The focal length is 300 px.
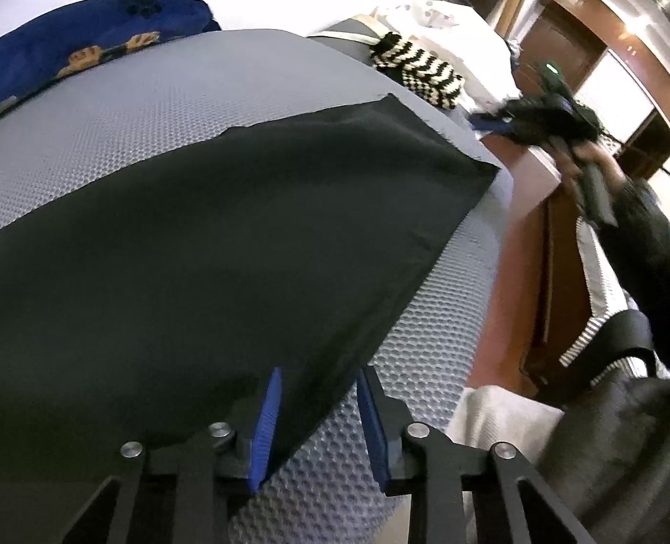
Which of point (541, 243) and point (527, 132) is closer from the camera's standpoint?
point (527, 132)

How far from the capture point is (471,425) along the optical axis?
0.158 metres

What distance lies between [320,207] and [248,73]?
247 millimetres

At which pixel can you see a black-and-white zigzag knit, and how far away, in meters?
[421, 69], 0.595 meters

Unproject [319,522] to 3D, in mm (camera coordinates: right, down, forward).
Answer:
(-5, 111, 97)

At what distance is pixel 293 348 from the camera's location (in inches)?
5.47

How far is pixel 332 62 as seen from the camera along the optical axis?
0.414 m

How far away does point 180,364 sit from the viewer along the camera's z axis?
0.377 feet

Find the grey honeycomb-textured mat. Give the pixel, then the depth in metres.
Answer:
(416, 355), 0.163 metres

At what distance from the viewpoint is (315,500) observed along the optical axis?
0.339 ft

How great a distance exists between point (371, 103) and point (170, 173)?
0.942 ft

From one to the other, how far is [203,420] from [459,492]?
0.103m

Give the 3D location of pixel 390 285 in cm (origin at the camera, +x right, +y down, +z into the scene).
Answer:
(3.4, 0.8, 18.0)

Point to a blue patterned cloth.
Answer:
[50, 52]

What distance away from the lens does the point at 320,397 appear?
5.13 inches

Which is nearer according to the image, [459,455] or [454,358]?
[459,455]

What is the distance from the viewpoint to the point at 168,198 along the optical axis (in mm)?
155

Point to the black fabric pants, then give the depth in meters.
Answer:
(199, 258), 0.146 meters

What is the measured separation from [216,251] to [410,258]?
0.125m

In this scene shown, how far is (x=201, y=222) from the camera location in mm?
159

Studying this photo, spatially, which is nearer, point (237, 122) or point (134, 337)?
point (134, 337)
